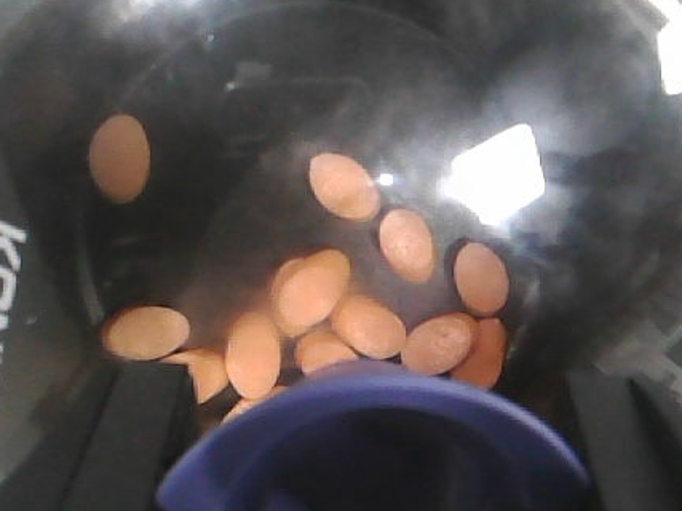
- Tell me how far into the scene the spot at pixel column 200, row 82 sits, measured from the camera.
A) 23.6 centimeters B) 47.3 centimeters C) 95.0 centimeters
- A)
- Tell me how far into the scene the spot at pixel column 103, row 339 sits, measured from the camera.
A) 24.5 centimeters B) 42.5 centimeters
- A)
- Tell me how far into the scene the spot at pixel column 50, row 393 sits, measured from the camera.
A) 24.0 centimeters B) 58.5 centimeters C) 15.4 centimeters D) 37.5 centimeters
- A)
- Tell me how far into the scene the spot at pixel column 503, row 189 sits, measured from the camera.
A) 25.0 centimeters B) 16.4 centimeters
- A)
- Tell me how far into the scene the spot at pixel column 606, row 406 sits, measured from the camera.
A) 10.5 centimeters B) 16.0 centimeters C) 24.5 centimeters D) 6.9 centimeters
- A)
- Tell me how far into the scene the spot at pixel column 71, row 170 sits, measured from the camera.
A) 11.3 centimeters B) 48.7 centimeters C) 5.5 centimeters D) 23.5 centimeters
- D)
